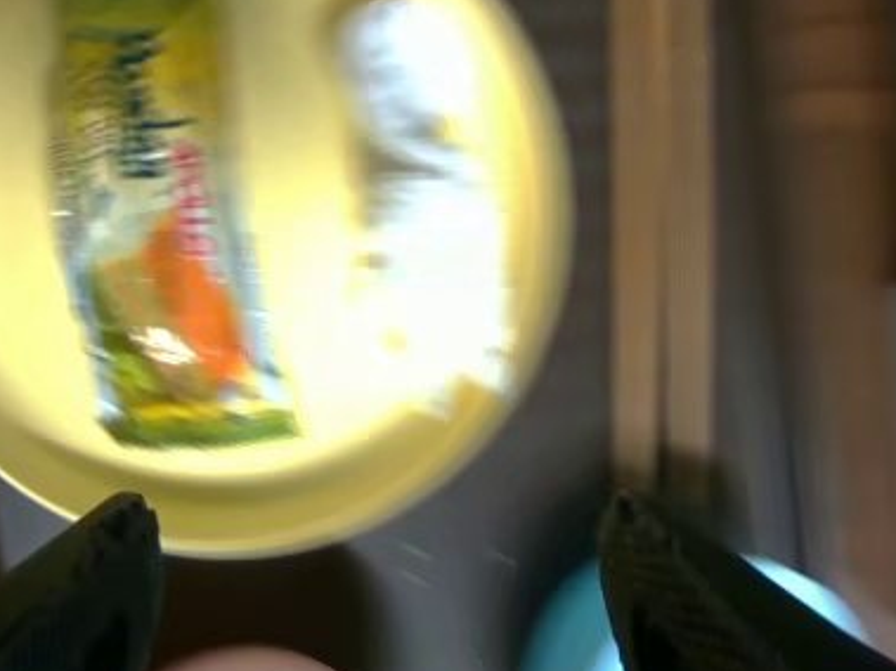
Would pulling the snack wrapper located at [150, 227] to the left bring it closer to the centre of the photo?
no
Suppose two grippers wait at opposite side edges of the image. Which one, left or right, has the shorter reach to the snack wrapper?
left
